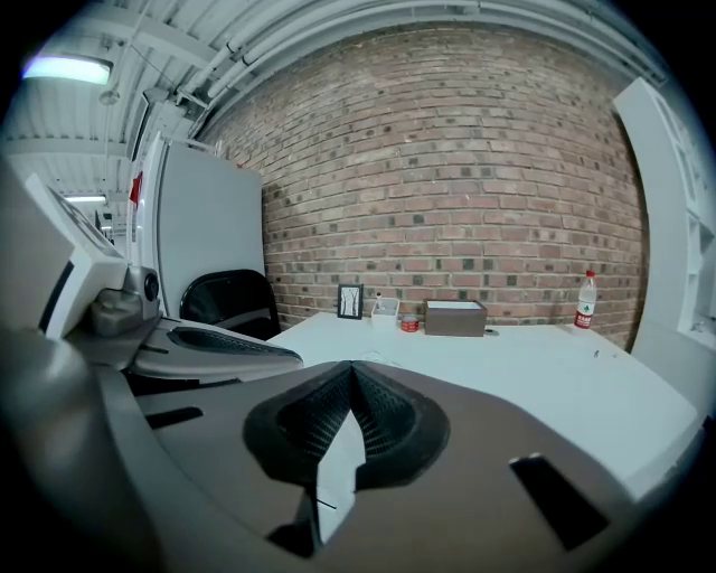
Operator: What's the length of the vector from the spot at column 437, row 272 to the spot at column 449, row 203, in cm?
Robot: Roughly 26.0 cm
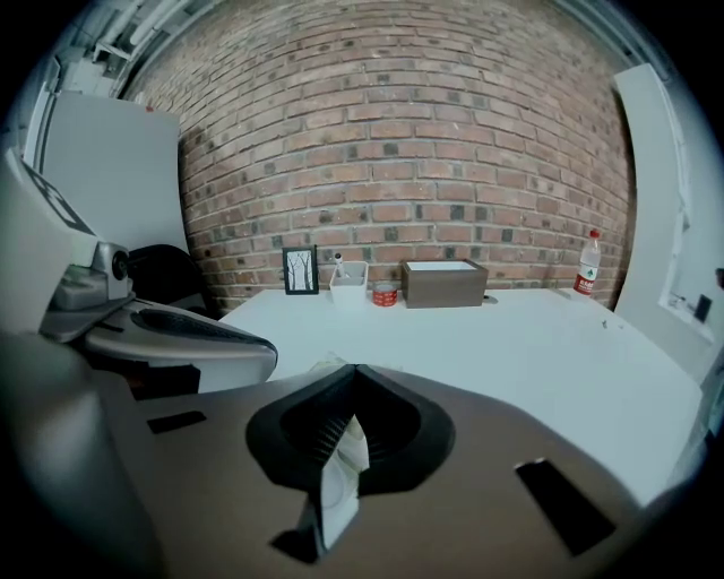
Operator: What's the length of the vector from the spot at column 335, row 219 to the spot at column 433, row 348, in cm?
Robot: Roughly 40.4 cm
